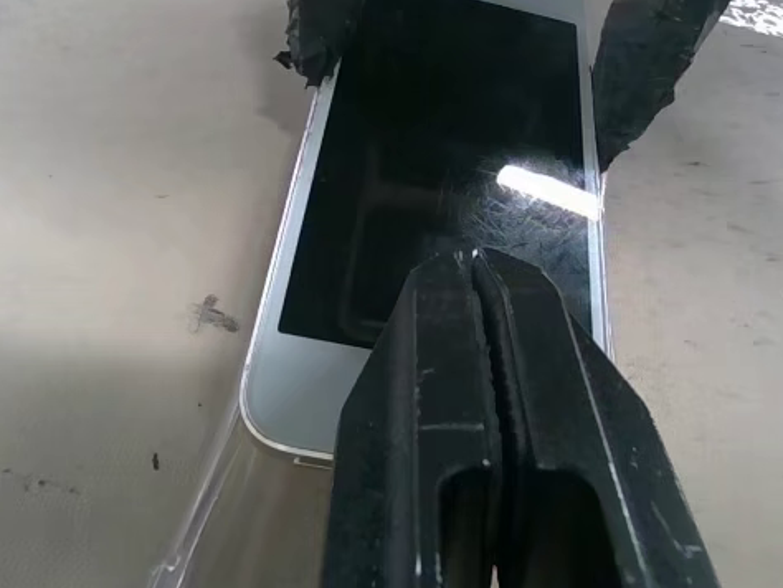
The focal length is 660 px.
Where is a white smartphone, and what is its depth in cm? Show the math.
Position in the image: (448, 141)
Edges: (293, 182), (601, 261)
Size in the image = √((601 - 293)² + (261 - 182)²) = 318 px
Physical size ≈ 5.4 cm
Depth = focal length × physical size / size in the image = 660 × 5.4 / 318 = 11.2 cm
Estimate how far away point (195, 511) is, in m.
0.083
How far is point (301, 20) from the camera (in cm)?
11.0
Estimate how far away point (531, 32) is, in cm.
13.8
